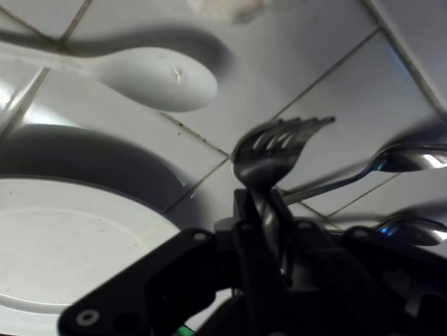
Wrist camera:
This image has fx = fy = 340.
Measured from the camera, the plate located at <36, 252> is 23.6 cm away.
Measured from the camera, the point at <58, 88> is 16.2 cm away.
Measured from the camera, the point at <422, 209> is 28.2 cm away.
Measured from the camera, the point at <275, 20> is 15.7 cm away.
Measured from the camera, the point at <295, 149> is 14.3 cm away.
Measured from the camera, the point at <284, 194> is 24.4 cm away.
